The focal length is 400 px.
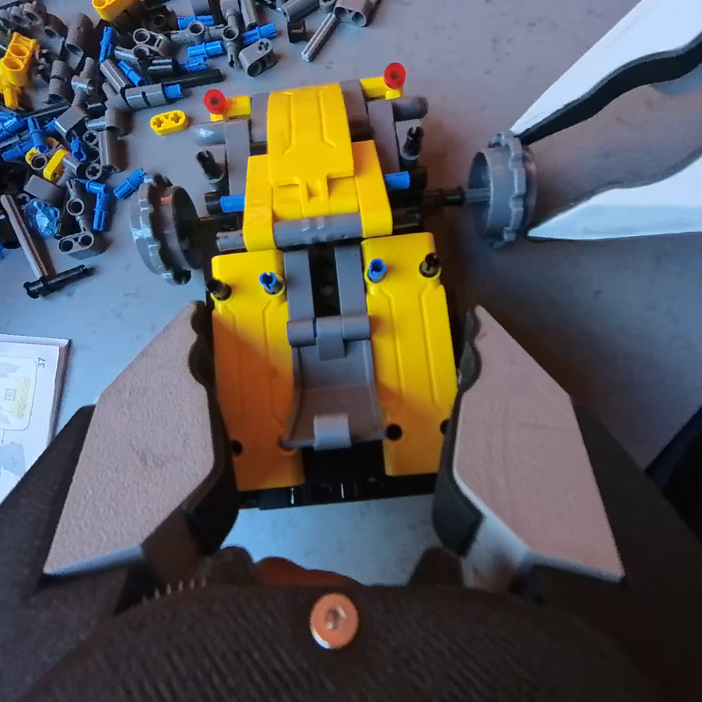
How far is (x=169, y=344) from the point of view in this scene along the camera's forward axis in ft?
0.343

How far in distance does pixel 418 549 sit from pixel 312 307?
0.100 metres

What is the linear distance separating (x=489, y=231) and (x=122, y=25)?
0.185 m

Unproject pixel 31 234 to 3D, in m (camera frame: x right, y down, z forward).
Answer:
(-0.136, -0.049, 0.165)

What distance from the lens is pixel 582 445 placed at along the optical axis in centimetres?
8.0

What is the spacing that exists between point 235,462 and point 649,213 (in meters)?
0.140

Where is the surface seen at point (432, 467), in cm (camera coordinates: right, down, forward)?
(2.3, 3.4, 11.7)

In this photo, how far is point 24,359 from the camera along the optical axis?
0.159m

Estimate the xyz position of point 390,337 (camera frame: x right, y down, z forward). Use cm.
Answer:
(1.2, -0.4, 12.1)

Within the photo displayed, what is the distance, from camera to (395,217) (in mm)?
128

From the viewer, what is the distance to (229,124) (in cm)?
13.2

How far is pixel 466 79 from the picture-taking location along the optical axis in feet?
0.570

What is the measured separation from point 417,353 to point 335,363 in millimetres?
25

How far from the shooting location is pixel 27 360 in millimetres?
159

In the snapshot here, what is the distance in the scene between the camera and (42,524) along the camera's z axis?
0.064m

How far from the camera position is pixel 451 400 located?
11.9 centimetres
